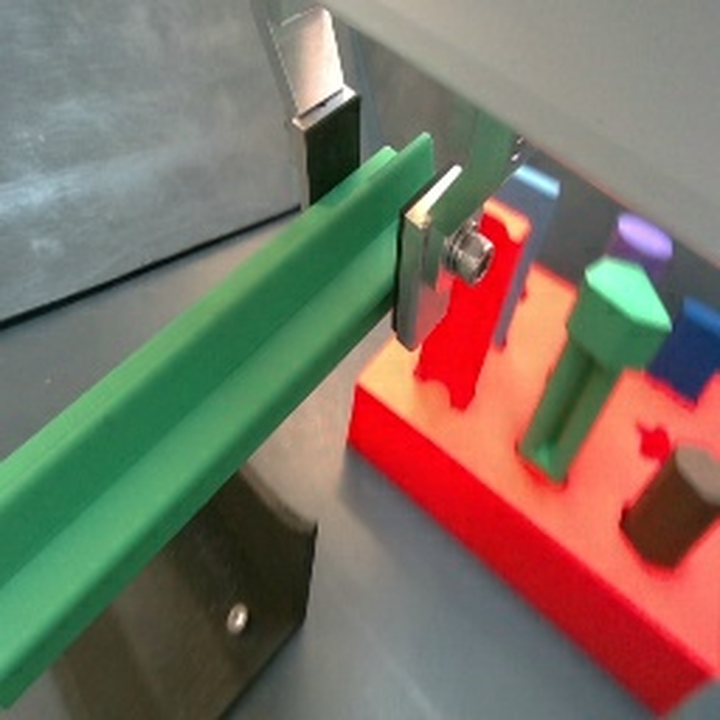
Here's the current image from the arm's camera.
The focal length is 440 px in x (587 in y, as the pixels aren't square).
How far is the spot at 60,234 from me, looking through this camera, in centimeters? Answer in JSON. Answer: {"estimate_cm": 37.0}
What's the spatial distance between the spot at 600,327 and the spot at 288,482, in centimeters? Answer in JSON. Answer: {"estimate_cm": 20.5}
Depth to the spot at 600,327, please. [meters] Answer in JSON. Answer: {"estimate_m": 0.220}
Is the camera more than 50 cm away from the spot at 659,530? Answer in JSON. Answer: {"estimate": false}
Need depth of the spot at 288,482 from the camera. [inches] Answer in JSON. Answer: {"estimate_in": 12.0}
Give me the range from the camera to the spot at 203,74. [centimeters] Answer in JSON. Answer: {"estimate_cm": 47.2}
